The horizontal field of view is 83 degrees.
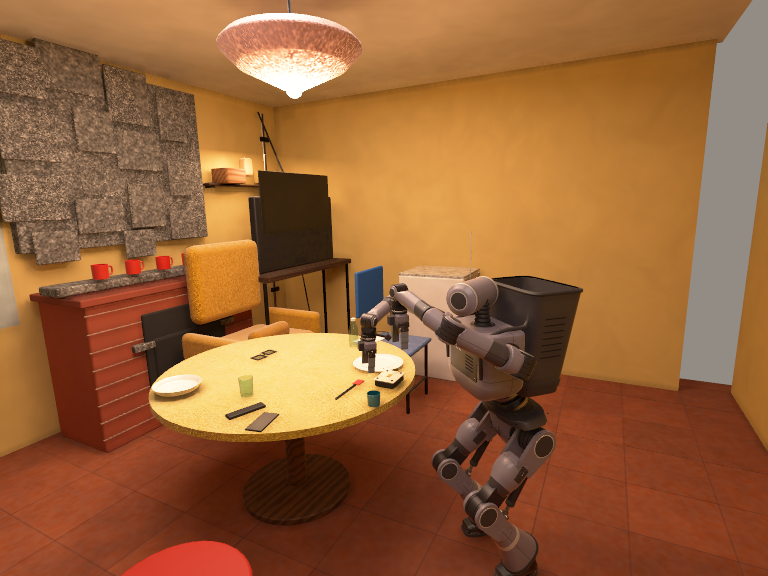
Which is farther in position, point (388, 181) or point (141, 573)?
point (388, 181)

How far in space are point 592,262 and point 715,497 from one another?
1.954 meters

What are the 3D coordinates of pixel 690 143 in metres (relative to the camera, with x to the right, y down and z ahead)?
(2.324, -1.096, 3.311)

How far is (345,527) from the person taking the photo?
2.192 meters

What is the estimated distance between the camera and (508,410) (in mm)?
1827

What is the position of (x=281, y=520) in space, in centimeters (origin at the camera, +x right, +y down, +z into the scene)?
(-51.9, 117.7, 221.1)

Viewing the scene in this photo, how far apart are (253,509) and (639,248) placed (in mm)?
3411

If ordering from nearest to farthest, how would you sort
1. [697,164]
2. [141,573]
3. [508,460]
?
1. [141,573]
2. [508,460]
3. [697,164]

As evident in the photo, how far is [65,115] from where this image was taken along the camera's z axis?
3033 mm

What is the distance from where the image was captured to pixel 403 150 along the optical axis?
4.359m

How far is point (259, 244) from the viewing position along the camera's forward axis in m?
3.822

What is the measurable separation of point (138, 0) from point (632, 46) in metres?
3.313

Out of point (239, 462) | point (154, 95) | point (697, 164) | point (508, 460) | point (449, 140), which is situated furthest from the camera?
point (449, 140)

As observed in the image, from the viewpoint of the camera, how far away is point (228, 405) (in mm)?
1956

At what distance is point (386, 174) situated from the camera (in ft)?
14.728

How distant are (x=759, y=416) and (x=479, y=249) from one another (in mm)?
2383

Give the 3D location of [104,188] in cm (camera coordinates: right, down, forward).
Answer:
(-211.2, -75.2, 329.8)

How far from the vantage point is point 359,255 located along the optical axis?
4.808 metres

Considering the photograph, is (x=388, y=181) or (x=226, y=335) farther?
(x=388, y=181)

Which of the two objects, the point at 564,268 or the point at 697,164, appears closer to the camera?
the point at 697,164

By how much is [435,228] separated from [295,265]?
143.3 cm

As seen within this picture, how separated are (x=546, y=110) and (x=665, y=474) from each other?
286.1cm

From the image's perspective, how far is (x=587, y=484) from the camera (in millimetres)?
2478
